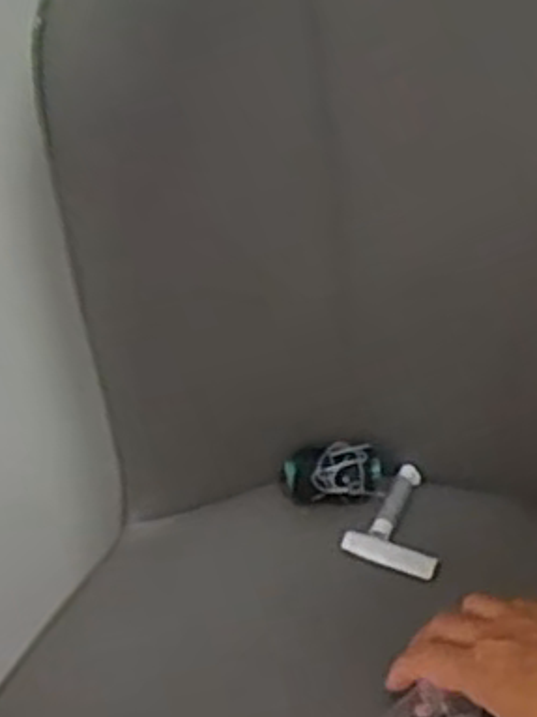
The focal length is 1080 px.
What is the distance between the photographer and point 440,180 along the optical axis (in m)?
0.560

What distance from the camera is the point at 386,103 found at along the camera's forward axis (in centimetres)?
53.0

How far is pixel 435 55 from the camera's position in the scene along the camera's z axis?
508mm

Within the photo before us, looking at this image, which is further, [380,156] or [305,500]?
[305,500]

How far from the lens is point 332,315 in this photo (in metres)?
0.611

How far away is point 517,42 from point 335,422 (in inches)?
9.57

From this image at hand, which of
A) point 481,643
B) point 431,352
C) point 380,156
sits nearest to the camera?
point 481,643

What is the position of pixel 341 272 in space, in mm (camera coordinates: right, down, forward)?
(40, -46, 597)

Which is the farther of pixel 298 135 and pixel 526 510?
pixel 526 510

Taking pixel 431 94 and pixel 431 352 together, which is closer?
pixel 431 94

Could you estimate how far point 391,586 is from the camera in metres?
0.593

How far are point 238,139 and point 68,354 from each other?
23.8 cm

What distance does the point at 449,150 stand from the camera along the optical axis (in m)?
0.547

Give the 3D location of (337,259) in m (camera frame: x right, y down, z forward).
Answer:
(0.038, -0.053, 0.593)

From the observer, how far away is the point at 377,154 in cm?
55.2

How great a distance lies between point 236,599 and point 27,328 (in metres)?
0.231

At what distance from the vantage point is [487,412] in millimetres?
629

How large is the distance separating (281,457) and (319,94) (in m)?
0.225

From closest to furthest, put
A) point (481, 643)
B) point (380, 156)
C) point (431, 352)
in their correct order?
1. point (481, 643)
2. point (380, 156)
3. point (431, 352)

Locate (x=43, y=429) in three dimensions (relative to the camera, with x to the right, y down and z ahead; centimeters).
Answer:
(-15.0, 4.8, 73.0)

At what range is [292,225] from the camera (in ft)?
1.905

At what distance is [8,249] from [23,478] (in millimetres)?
157

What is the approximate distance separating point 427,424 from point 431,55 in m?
0.220
